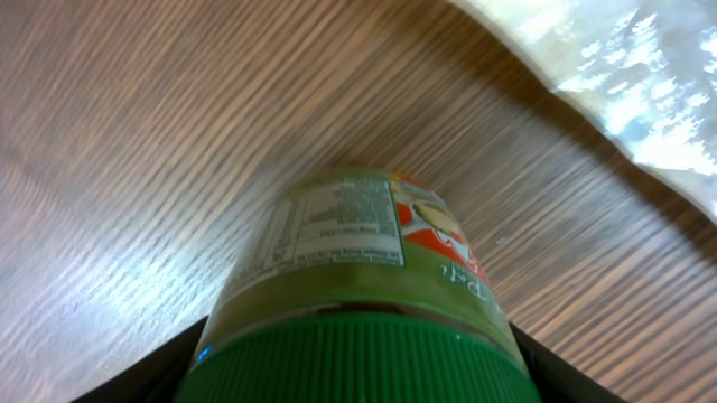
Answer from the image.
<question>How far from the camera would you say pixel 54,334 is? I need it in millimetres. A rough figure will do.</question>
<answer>Approx. 158 mm.</answer>
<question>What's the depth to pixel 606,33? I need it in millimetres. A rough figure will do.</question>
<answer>Approx. 117 mm.</answer>
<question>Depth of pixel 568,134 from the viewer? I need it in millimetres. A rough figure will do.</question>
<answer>Approx. 127 mm.</answer>
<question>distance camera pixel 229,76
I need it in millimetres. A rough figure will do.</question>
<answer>Approx. 130 mm.</answer>
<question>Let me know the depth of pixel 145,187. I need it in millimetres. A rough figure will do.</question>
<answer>Approx. 141 mm.</answer>
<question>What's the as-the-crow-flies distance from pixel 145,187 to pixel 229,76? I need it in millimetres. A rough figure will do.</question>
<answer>Approx. 55 mm.</answer>
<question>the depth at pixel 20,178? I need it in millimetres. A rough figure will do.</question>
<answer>Approx. 144 mm.</answer>
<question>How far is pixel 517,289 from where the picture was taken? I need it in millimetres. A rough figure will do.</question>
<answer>Approx. 140 mm.</answer>
